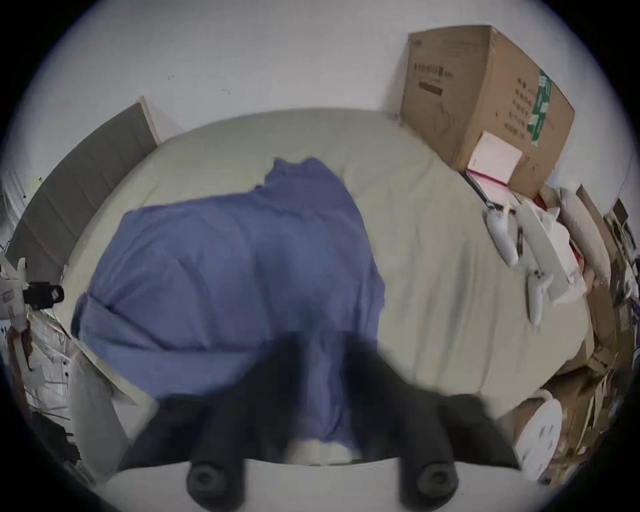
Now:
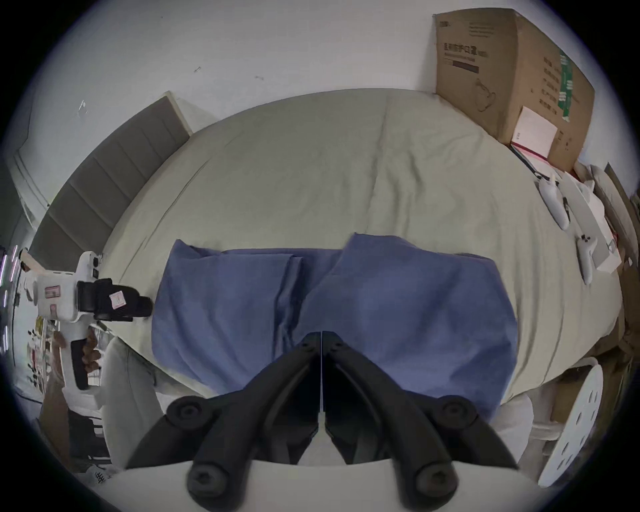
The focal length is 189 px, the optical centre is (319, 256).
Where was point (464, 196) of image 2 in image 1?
[382, 235]
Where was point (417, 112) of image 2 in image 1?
[368, 136]
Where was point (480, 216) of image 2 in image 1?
[395, 258]
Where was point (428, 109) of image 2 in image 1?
[382, 131]
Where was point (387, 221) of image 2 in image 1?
hidden
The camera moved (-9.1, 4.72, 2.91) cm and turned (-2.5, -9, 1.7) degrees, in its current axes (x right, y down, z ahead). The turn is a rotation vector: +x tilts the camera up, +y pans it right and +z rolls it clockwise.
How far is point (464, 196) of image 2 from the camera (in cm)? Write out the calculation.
In image 1: (382, 235)
Lens distortion: too large to triangulate
Depth: about 23.7 cm
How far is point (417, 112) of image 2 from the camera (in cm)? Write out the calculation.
In image 1: (368, 136)
Lens distortion: too large to triangulate
Depth: about 43.7 cm
